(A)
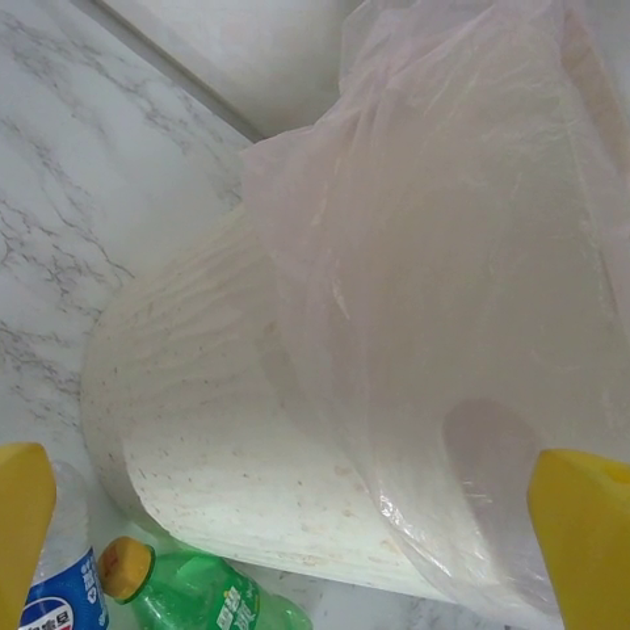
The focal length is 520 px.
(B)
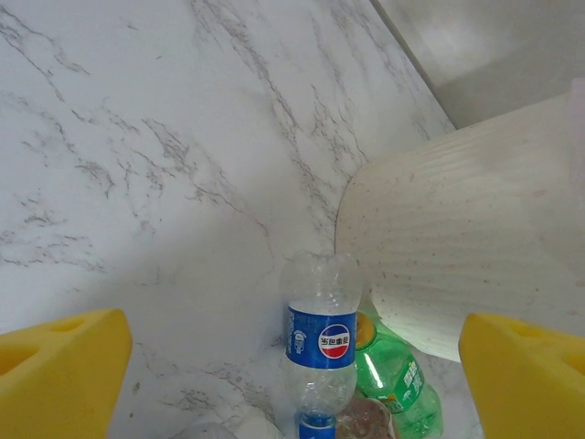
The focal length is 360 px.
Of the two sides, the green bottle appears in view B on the right.
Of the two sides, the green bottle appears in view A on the left.
